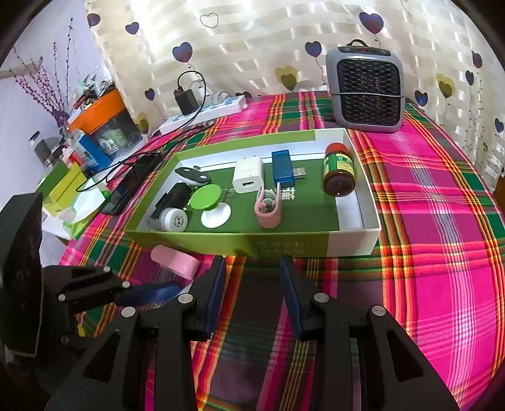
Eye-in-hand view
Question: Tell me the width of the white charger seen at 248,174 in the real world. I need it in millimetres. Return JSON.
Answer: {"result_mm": 33}

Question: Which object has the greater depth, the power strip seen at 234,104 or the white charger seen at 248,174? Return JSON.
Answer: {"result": "power strip"}

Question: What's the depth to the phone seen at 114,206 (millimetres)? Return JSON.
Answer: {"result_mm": 284}

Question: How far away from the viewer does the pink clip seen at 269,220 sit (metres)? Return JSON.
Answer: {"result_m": 0.165}

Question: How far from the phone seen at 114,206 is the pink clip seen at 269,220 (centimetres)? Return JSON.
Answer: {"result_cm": 28.4}

